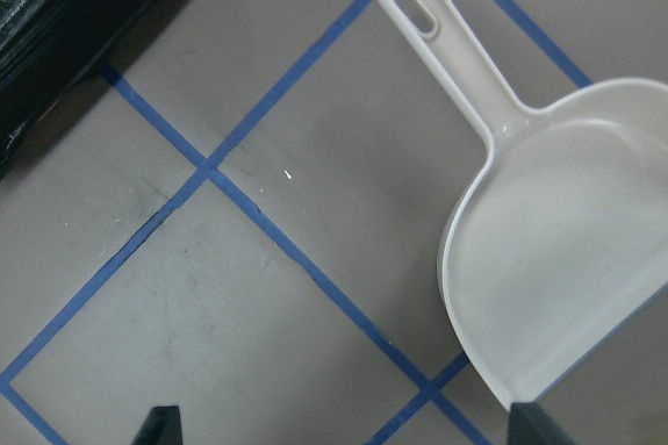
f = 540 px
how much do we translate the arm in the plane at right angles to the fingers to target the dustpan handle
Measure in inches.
right by 2.7 inches, up by 5.5 inches
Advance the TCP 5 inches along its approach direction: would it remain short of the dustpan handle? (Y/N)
Y
